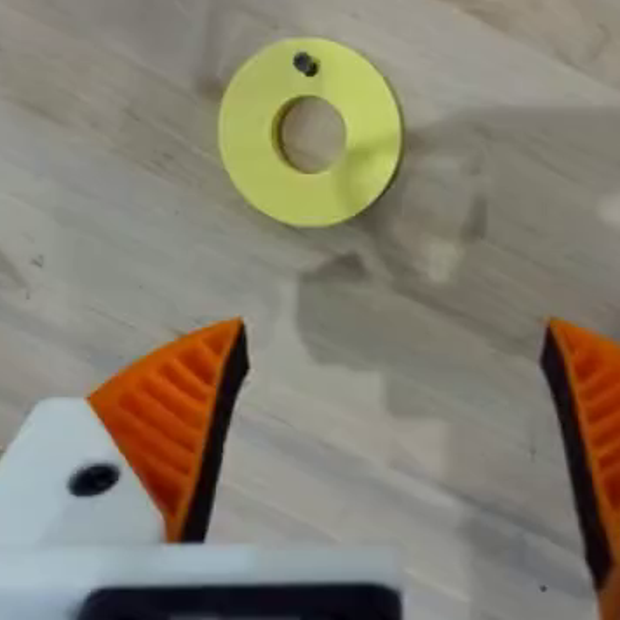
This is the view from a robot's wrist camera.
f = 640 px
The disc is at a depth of 32 cm.
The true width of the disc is 9 cm.
